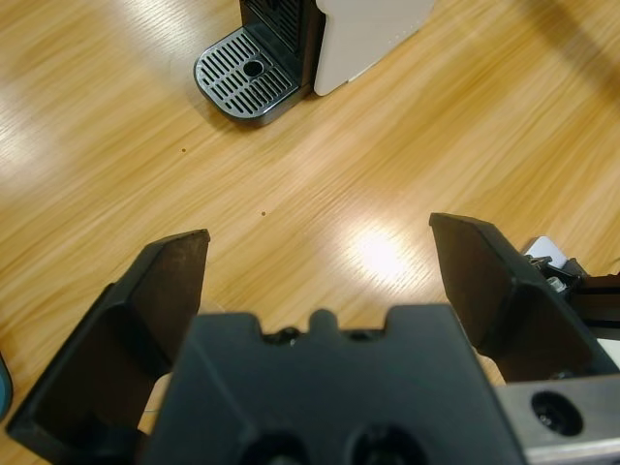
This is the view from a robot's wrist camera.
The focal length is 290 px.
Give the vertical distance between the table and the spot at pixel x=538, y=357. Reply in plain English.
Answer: Relative to the table, the height of the spot at pixel x=538, y=357 is 8.3 inches.
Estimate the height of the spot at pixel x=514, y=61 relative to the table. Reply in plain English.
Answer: Relative to the table, the height of the spot at pixel x=514, y=61 is 0.0 inches.
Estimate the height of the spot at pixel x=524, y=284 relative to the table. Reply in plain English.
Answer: The spot at pixel x=524, y=284 is 8.4 inches above the table.
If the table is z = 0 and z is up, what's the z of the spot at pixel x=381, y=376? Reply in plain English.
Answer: Relative to the table, the height of the spot at pixel x=381, y=376 is 9.0 inches.
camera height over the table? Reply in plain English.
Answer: The camera is 10.9 inches above the table.
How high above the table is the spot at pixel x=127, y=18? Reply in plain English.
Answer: Relative to the table, the height of the spot at pixel x=127, y=18 is 0.0 inches.
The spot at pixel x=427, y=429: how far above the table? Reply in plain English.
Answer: Relative to the table, the height of the spot at pixel x=427, y=429 is 9.3 inches.
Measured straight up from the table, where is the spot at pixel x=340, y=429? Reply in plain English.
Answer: Measured up from the table, the spot at pixel x=340, y=429 is at 9.2 inches.
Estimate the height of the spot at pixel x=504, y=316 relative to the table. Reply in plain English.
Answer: The spot at pixel x=504, y=316 is 8.1 inches above the table.
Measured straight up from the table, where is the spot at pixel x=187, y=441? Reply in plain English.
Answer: Measured up from the table, the spot at pixel x=187, y=441 is at 9.1 inches.
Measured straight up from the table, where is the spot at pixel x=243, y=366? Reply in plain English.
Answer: Relative to the table, the height of the spot at pixel x=243, y=366 is 8.8 inches.
